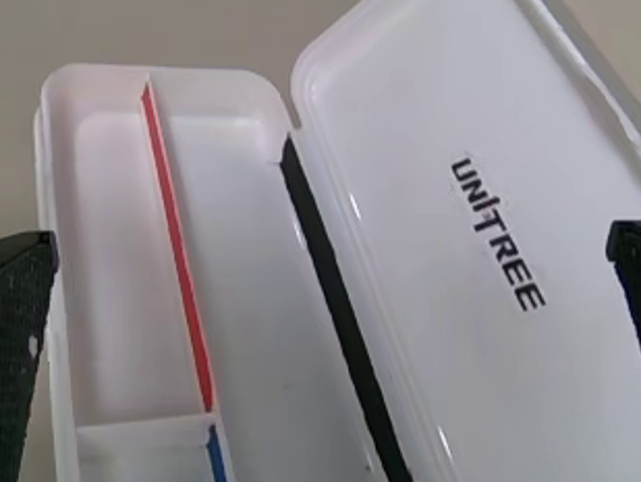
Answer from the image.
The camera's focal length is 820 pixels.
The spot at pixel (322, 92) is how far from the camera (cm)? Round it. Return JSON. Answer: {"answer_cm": 27}
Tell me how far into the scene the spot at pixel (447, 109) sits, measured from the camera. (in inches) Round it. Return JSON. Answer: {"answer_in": 9}
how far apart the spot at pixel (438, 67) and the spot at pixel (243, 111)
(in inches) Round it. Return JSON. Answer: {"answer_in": 4}
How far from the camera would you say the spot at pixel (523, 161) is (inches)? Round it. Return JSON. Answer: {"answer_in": 8}
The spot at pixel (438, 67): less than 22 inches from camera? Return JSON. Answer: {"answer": true}
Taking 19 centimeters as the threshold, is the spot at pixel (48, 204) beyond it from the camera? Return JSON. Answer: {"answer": true}
